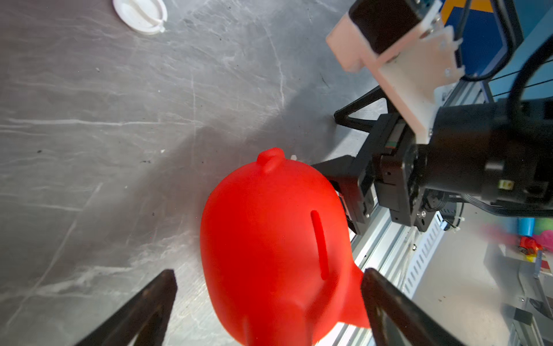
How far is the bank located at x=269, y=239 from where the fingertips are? Around 19 millimeters to the bank located at x=269, y=239.
